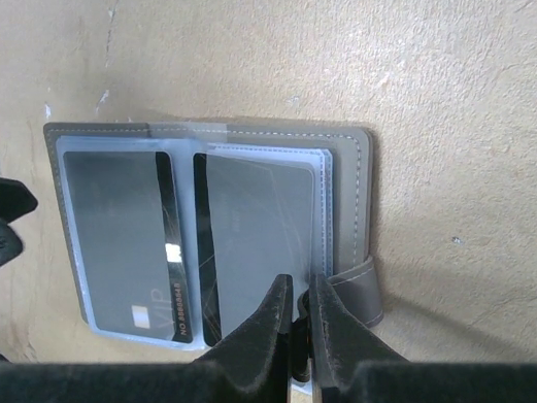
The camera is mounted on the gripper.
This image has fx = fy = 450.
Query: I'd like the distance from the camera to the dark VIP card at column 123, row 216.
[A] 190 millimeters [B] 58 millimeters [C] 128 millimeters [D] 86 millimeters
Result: A
